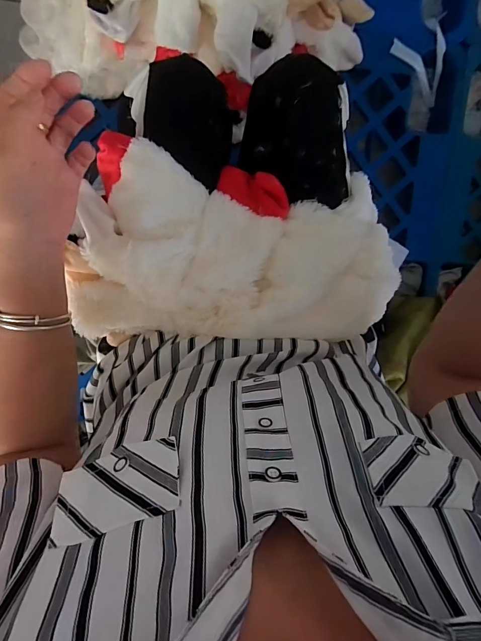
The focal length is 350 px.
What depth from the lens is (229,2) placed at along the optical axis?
22.95 inches

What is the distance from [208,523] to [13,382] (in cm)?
23.9

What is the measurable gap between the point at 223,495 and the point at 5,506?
0.572ft

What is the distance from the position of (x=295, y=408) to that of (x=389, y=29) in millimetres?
1020

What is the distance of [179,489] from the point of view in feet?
0.717

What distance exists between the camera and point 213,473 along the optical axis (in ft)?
0.761

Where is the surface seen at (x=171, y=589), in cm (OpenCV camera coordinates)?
(-3.5, 13.5, 17.4)

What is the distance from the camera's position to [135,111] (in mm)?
410

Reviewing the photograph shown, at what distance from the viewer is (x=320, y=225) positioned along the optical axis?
1.317 feet

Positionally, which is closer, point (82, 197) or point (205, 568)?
point (205, 568)

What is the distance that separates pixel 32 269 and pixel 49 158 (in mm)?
102

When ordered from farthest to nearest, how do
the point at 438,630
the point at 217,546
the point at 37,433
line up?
1. the point at 37,433
2. the point at 217,546
3. the point at 438,630

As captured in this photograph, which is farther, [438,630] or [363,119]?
[363,119]

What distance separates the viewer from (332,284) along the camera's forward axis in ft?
1.308

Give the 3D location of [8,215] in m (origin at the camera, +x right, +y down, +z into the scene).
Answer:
(-0.181, -0.082, 0.271)

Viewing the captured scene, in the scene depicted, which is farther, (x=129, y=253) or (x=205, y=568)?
(x=129, y=253)

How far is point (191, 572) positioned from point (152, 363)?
231 millimetres

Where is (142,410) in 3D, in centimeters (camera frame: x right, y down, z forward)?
(-8.3, 7.6, 29.2)

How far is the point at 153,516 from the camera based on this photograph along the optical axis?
0.210 m

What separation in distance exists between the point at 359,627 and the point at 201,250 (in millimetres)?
333

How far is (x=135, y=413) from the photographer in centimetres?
29.1

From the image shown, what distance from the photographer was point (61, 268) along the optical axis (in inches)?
12.90

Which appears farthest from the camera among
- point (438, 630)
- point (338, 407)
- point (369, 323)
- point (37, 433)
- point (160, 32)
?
point (160, 32)
